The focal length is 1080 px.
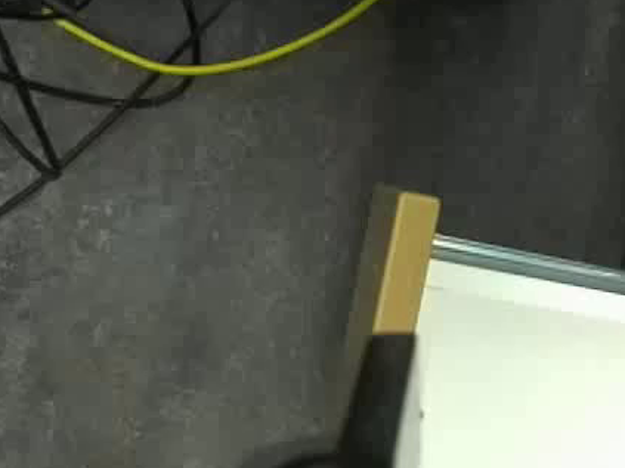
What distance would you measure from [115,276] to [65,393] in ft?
0.481

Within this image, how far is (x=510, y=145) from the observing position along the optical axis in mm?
1289

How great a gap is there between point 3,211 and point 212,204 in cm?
22.8

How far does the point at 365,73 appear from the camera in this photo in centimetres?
127.8

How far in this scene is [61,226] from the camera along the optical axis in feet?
4.264

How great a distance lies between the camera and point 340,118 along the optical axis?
50.59 inches

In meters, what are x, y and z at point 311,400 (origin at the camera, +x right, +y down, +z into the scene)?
(0.001, 0.200, 1.320)

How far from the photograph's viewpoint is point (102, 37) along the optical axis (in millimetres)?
1267

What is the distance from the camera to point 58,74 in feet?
4.200

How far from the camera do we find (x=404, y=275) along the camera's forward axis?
47.1 cm

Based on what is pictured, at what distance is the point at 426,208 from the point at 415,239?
1.4 centimetres

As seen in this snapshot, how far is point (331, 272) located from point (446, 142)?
0.207 metres

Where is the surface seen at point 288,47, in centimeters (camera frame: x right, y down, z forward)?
(-2.4, -21.3, 125.8)

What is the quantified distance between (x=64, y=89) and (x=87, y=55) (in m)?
0.046

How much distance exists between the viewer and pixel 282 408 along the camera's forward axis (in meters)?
1.320

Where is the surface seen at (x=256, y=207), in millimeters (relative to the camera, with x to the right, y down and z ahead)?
(-62, -31, 1296)

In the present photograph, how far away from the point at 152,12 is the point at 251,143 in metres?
0.182

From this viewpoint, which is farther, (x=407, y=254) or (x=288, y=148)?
(x=288, y=148)

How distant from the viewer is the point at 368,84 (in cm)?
128.0
